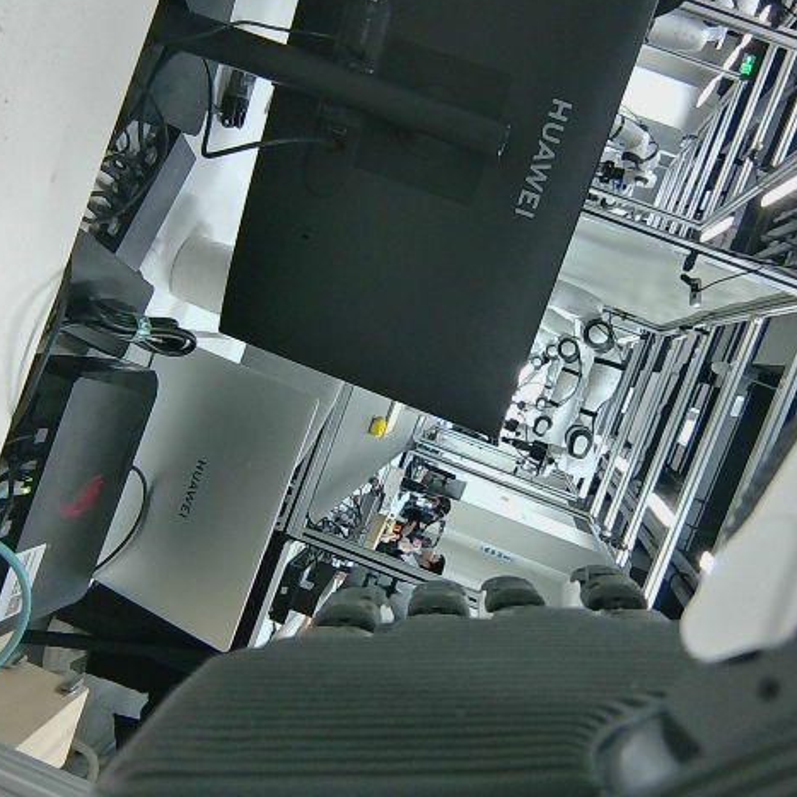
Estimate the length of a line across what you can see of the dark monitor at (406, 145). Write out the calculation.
Actual size ≈ 31.2 cm
Opposite edges: (274, 97), (579, 208)
Size in the image = √((579 − 274)² + (208 − 97)²) = 325 px
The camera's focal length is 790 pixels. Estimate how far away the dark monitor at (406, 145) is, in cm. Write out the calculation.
Depth = focal length × actual size ÷ size in the image = 790 × 31.2 ÷ 325 = 75.8 cm
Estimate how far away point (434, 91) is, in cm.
72.5
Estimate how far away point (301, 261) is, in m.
0.784
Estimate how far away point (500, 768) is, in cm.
8.0
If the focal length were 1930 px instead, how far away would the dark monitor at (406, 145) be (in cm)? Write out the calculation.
Depth = focal length × actual size ÷ size in the image = 1930 × 31.2 ÷ 325 = 185.3 cm
